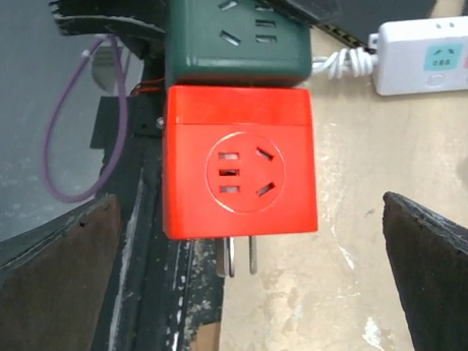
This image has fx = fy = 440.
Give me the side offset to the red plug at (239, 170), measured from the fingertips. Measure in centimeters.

Left: 0.4 centimetres

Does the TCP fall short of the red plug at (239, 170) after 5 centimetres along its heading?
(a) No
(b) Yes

a

